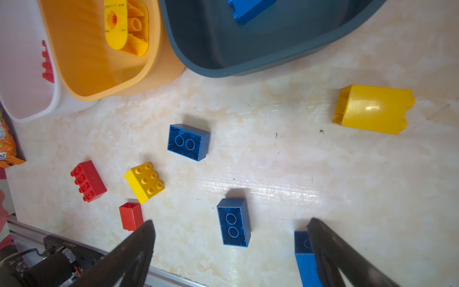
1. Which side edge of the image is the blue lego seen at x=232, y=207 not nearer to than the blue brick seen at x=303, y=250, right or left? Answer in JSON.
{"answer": "right"}
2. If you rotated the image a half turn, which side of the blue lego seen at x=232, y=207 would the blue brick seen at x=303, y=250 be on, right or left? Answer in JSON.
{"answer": "left"}
